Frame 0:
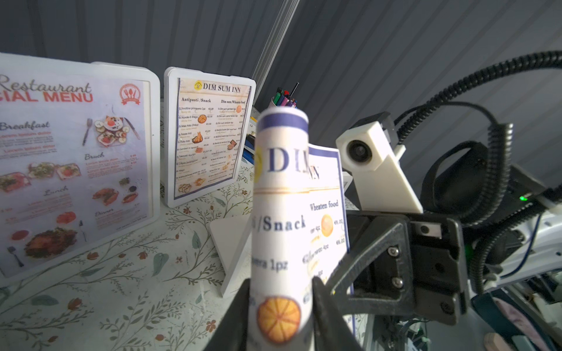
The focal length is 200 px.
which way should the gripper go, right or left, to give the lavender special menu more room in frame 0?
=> Right.
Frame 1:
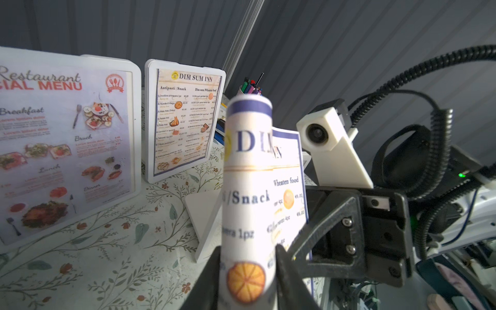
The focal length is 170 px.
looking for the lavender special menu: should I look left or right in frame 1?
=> Left.
